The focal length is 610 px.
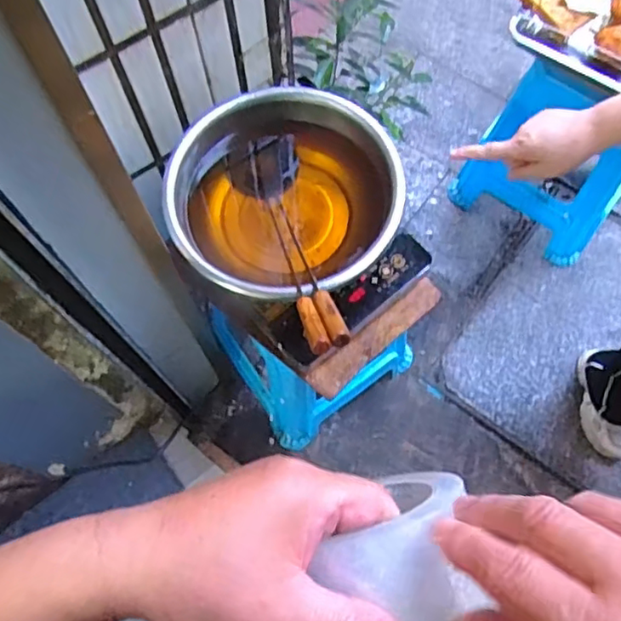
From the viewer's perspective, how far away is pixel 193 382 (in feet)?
3.96

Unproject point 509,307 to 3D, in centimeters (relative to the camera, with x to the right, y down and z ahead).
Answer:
(49.7, -0.7, 153.3)

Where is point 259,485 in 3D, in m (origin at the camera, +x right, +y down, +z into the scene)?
(-0.021, 0.073, 0.257)

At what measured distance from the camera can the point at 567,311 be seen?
1526mm

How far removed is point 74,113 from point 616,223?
4.858ft

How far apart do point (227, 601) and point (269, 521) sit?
1.31 inches

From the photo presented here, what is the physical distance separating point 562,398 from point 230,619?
4.418 feet

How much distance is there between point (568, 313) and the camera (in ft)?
5.00

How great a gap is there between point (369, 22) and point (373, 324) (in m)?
0.65

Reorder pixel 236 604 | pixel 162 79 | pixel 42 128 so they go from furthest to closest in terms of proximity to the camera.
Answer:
pixel 162 79
pixel 42 128
pixel 236 604

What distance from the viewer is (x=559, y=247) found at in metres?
1.54

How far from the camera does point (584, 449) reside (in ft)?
4.56

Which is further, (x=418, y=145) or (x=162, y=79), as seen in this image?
(x=418, y=145)

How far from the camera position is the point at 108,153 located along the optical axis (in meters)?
0.64

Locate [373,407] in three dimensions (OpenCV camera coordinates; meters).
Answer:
(0.149, 0.227, 1.443)

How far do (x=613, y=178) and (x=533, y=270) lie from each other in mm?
300

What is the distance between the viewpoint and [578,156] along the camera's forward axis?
65.6cm

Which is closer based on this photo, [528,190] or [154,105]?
[154,105]

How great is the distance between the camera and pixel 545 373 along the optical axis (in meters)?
1.46

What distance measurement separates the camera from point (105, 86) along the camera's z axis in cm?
88.1

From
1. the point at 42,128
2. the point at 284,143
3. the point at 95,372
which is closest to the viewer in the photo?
the point at 42,128

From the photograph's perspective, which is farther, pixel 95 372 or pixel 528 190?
pixel 528 190

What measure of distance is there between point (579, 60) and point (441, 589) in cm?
120.1
